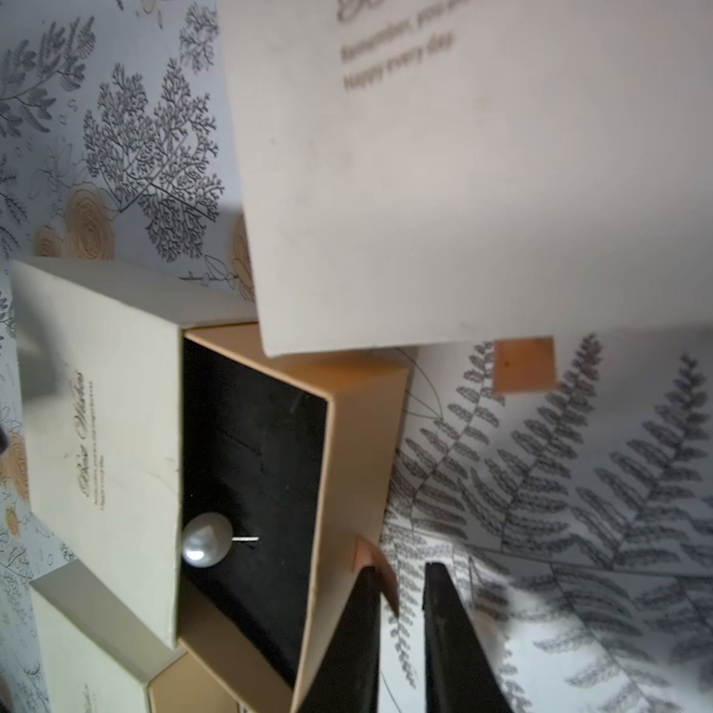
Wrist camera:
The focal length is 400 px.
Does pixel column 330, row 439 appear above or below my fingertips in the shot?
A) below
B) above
B
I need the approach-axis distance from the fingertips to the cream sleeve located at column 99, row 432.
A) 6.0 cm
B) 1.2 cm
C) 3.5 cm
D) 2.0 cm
C
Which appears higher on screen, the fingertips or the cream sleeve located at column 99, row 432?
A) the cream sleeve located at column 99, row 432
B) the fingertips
A
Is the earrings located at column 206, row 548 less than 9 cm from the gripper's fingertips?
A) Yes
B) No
A
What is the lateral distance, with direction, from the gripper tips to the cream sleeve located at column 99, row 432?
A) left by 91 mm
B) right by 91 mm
A
